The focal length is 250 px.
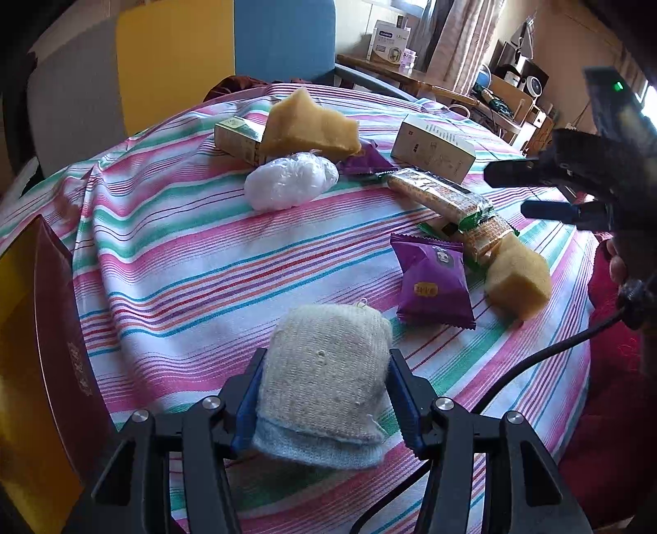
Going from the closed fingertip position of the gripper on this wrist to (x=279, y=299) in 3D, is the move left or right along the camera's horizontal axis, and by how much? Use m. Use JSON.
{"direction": "left", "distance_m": 0.028}

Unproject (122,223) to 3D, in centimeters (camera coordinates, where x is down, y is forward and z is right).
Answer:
(-5.7, 16.5, -18.2)

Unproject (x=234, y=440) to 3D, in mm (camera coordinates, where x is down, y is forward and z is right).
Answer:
(45, 61, -27)

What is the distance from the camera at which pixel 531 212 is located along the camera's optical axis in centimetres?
17.1

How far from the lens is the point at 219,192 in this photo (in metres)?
0.190

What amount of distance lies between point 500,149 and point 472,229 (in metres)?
0.488

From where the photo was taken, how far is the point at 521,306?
15.8 centimetres

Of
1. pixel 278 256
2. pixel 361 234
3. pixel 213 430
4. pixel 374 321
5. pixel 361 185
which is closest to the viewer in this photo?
pixel 213 430

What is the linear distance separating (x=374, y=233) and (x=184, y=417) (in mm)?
174

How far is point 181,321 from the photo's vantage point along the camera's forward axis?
0.127 meters

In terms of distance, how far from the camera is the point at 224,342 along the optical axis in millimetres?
126

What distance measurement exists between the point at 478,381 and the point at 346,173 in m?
0.205

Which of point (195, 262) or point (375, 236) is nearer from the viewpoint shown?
point (195, 262)

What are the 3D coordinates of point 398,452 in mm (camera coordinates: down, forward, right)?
(85, 105, 37)

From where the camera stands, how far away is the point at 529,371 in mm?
141

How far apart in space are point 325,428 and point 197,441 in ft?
0.144

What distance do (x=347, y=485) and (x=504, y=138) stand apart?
7.512 ft

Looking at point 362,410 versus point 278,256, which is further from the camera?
point 278,256

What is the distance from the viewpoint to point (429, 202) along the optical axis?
18.9cm

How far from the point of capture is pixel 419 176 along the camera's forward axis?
211mm

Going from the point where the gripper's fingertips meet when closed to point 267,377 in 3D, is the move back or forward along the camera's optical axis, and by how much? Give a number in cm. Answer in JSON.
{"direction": "back", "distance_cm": 3.8}

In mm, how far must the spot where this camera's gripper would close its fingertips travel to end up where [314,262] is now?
63

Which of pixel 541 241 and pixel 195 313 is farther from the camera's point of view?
pixel 541 241

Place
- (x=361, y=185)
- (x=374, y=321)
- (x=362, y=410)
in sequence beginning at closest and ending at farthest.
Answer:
(x=362, y=410) < (x=374, y=321) < (x=361, y=185)

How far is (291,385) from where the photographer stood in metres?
0.089

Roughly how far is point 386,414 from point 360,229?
0.134 m

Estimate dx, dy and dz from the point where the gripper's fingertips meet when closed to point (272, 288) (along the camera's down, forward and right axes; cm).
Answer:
(-3.4, 2.0, -3.3)
